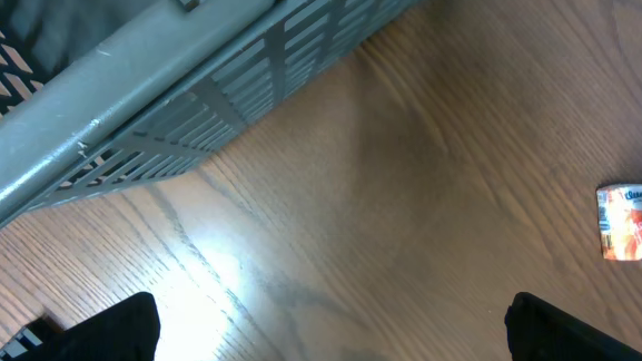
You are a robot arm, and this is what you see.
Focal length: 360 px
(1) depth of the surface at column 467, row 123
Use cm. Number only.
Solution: 36.9
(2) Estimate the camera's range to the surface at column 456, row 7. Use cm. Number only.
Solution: 37.4
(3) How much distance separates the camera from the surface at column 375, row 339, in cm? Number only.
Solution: 35.4
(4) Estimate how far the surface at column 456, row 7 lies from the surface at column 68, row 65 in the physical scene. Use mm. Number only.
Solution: 382
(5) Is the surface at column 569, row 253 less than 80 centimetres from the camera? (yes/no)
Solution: Yes.
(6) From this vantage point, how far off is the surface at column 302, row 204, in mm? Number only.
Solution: 355
